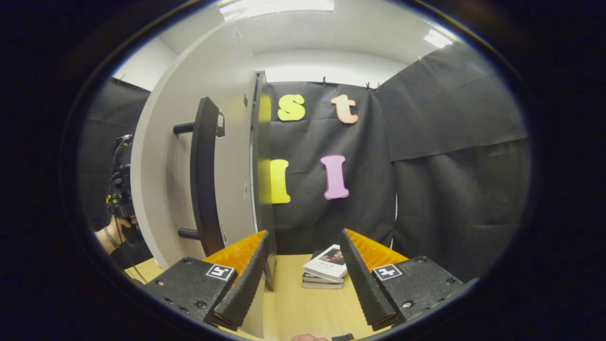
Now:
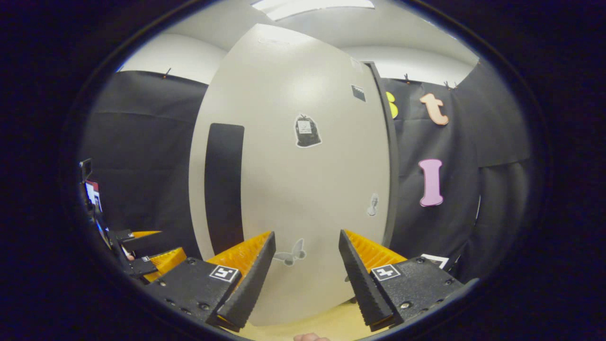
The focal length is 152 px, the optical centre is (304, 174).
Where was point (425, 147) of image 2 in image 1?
[329, 144]
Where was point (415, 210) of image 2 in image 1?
[321, 203]
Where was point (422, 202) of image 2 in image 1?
[326, 196]
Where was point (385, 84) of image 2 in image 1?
[299, 87]
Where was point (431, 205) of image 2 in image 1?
[336, 198]
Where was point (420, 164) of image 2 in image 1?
[322, 160]
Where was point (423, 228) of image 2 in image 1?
[332, 219]
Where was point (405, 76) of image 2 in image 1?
[323, 79]
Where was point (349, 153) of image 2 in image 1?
hidden
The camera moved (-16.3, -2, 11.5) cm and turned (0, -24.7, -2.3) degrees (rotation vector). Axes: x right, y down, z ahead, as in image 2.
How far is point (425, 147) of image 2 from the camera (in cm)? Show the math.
Match in image 1: (329, 144)
Lens distortion: too large to triangulate
Depth by eye ≈ 66.7 cm
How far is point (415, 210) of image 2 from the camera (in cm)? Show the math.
Match in image 1: (321, 203)
Lens distortion: too large to triangulate
Depth by eye ≈ 67.3 cm
